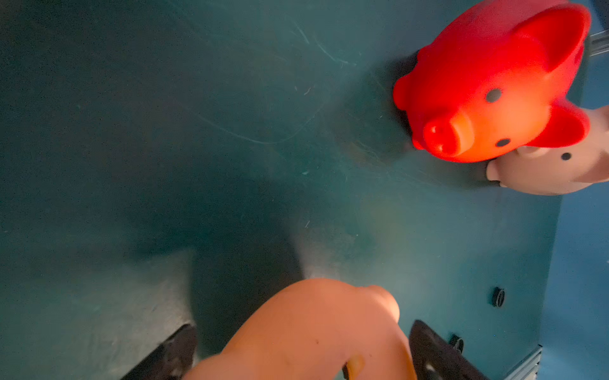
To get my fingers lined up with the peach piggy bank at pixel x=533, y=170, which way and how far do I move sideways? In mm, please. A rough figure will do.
278 right
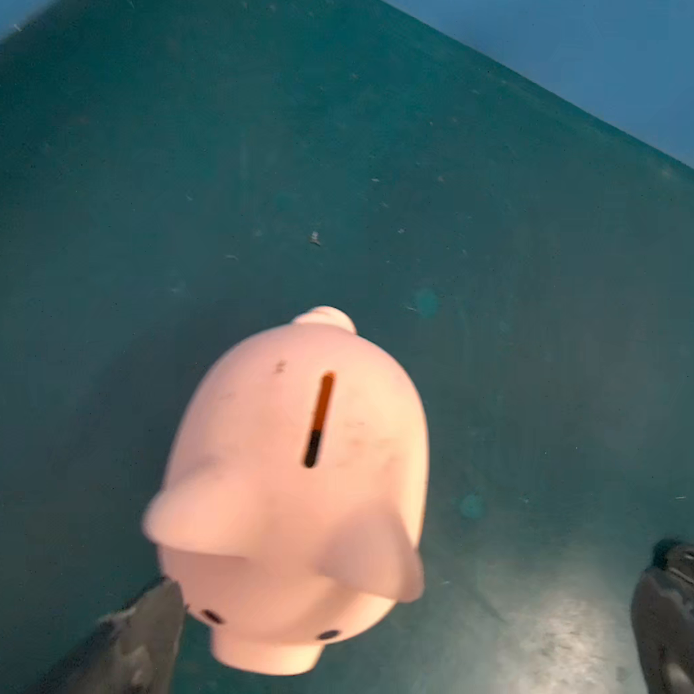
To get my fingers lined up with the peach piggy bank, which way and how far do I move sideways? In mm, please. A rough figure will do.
37 left
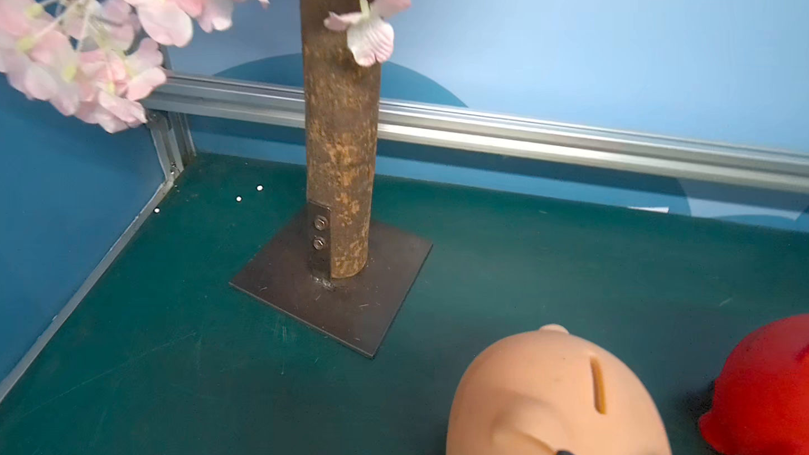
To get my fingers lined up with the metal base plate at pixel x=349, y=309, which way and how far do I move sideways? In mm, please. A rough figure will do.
7 left
